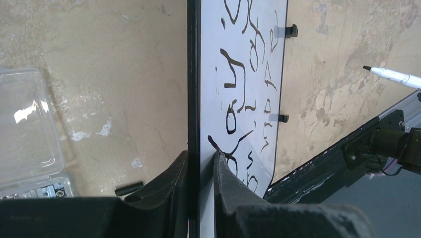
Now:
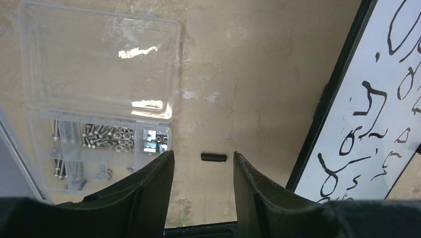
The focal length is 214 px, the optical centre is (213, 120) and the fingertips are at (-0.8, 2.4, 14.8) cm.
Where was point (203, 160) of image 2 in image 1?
[120, 196]
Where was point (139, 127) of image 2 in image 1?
[27, 188]
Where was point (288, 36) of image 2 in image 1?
[155, 55]
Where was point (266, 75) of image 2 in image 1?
[149, 94]
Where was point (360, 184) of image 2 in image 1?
[255, 159]
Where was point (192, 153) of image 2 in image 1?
[105, 193]
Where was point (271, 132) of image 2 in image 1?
[176, 144]
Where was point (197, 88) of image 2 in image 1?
[84, 126]
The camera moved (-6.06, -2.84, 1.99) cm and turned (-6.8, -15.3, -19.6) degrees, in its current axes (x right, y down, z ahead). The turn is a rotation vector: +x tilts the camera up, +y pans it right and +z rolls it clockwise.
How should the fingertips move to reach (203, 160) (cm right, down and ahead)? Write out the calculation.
In image 1: (120, 196)
Lens distortion: small
With the camera's turn undone = (120, 196) rotated by (6.8, 15.3, 19.6) degrees = (169, 141)
Shift in x = 169 - 203 = -34 px
Pixels from centre = 169 - 213 = -44 px
Depth = (focal length × move right - pixels from centre × move ahead) / shift = (214 × (-6.06) - (-44) × 1.99) / (-34) = (-1296.84 - (-87.56)) / (-34) = -1209.28 / (-34) = 35.6 cm
Right of the camera = (x - centre x) × depth / focal length = (203 - 213) × 35.6 / 214 = -1.7 cm
Down from the camera = (y - centre y) × depth / focal length = (160 - 120) × 35.6 / 214 = 6.7 cm
Offset = (right, down, depth) - fingertips = (-1.7, 6.7, 35.6) - (-0.8, 2.4, 14.8) = (-0.9, 4.3, 20.8) cm
If I closed now, would that point be between the fingertips? no
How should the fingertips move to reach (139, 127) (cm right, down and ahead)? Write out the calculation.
In image 1: (27, 188)
Lens distortion: small
With the camera's turn undone = (27, 188) rotated by (6.8, 15.3, 19.6) degrees = (105, 107)
Shift in x = 105 - 139 = -34 px
Pixels from centre = 105 - 213 = -108 px
Depth = (focal length × move right - pixels from centre × move ahead) / shift = (214 × (-6.06) - (-108) × 1.99) / (-34) = (-1296.84 - (-214.92)) / (-34) = -1081.92 / (-34) = 31.8 cm
Right of the camera = (x - centre x) × depth / focal length = (139 - 213) × 31.8 / 214 = -11.0 cm
Down from the camera = (y - centre y) × depth / focal length = (127 - 120) × 31.8 / 214 = 1.0 cm
Offset = (right, down, depth) - fingertips = (-11.0, 1.0, 31.8) - (-0.8, 2.4, 14.8) = (-10.2, -1.4, 17.0) cm
If I closed now, would that point be between the fingertips? no
